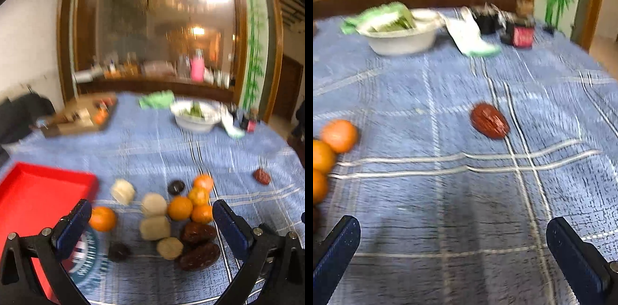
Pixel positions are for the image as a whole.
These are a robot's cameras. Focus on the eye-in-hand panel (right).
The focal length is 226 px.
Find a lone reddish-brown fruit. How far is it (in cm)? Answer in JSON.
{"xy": [490, 121], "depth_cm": 20.6}
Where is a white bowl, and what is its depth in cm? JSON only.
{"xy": [402, 40], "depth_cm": 30.8}
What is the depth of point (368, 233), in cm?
14.9
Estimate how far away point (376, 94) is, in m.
0.262
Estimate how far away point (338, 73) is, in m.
0.306
